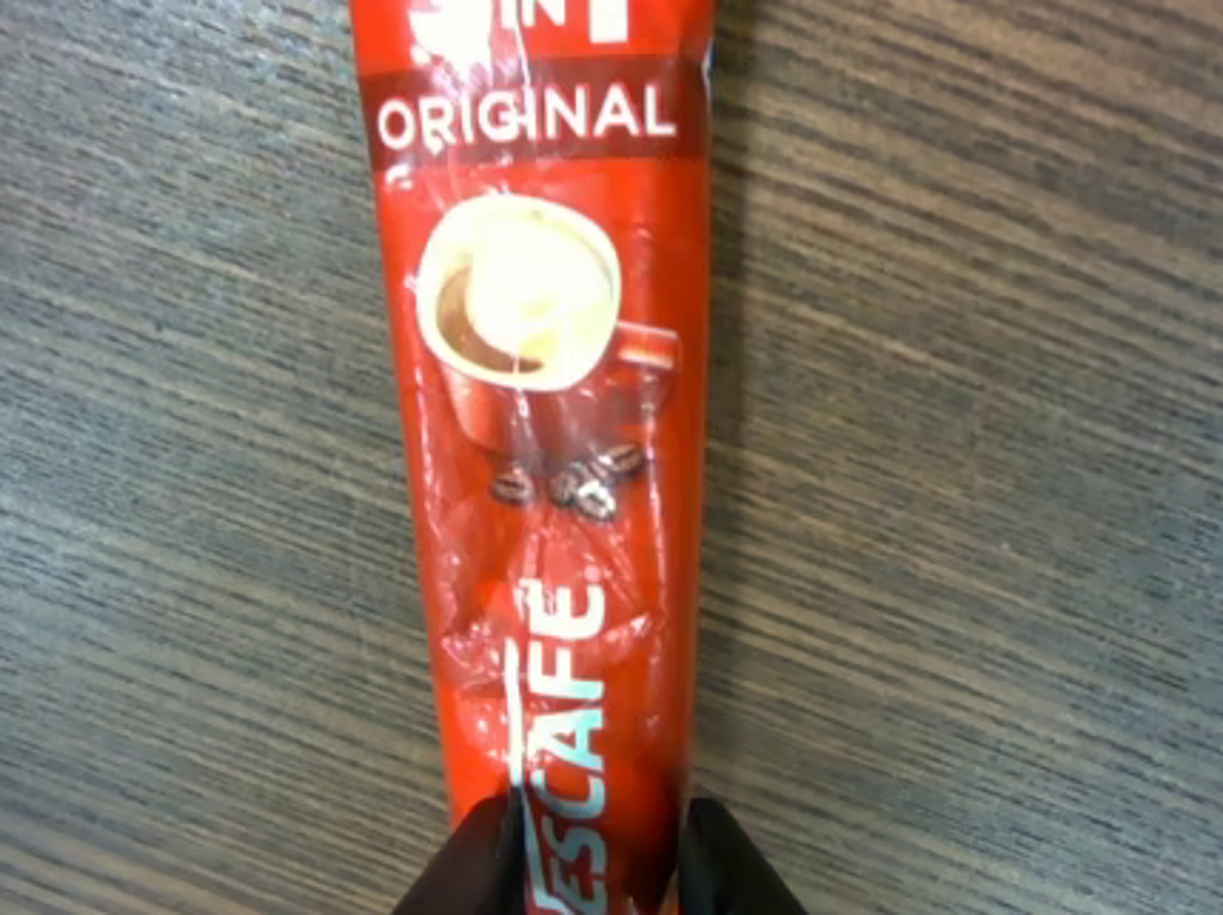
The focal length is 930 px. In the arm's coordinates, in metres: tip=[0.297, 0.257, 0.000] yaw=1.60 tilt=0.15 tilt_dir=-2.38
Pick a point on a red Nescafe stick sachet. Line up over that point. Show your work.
Red Nescafe stick sachet: at (548, 420)
Spot straight below the gripper: (599, 842)
Error right in the picture ≈ -0.004 m
Error up in the picture ≈ 0.045 m
Picture right, in the arm's axes = (cos(yaw), sin(yaw)) = (cos(1.60), sin(1.60)) = (-0.029, 1.000)
Picture up, in the arm's axes = (-sin(yaw), cos(yaw)) = (-1.000, -0.029)
Move = error right × picture right + error up × picture up = -0.004 × (-0.029, 1.000) + 0.045 × (-1.000, -0.029) = (-0.045, -0.005) m
New position = tip + move = (0.297, 0.257) + (-0.045, -0.005) = (0.252, 0.252) m
Length of the move = √((-0.045)² + (-0.005)²) = 0.045 m
Already lined up (within 0.02 m)? 0.045 ≥ 0.02, so no
